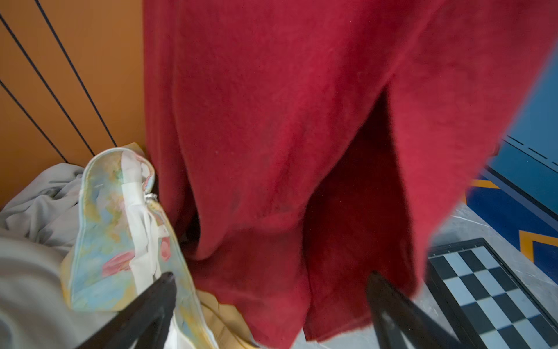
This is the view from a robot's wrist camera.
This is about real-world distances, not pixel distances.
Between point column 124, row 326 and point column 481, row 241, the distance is 23.0 inches.
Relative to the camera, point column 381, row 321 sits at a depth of 3.3 inches.
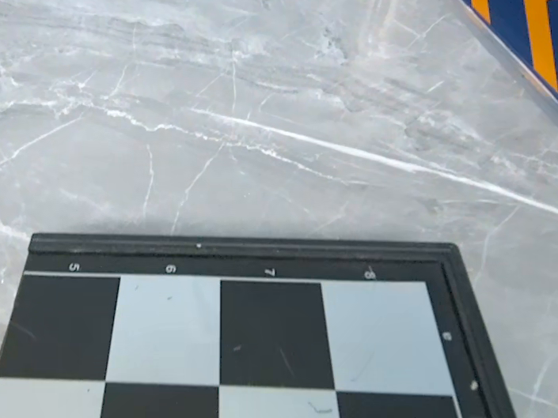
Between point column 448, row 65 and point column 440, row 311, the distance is 7.6 inches.
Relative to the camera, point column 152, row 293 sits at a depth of 7.3 inches.
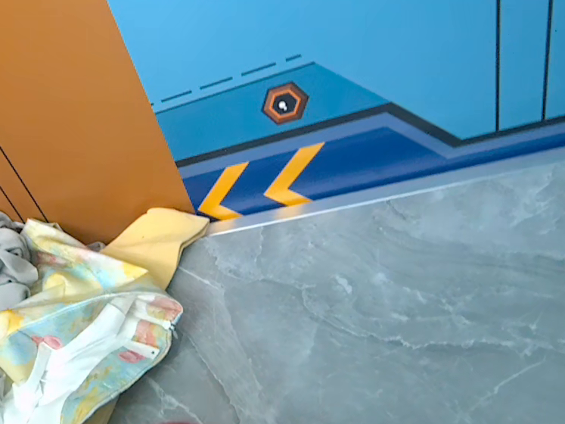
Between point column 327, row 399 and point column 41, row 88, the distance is 16.2 inches.
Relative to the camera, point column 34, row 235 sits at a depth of 23.8 inches.
